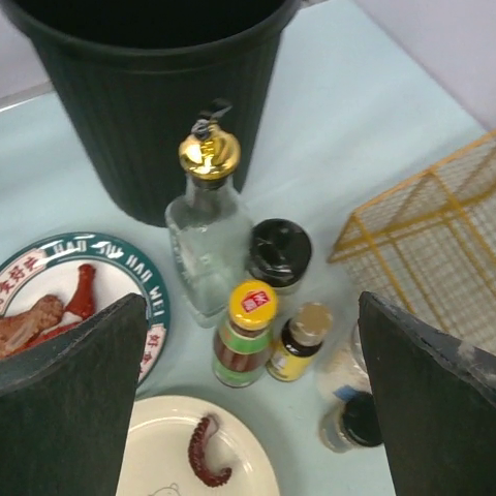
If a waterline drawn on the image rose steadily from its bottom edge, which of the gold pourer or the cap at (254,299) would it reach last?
The gold pourer.
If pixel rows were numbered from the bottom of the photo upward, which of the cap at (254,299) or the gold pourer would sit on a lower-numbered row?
The cap.
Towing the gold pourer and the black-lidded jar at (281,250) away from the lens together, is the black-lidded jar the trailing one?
No.
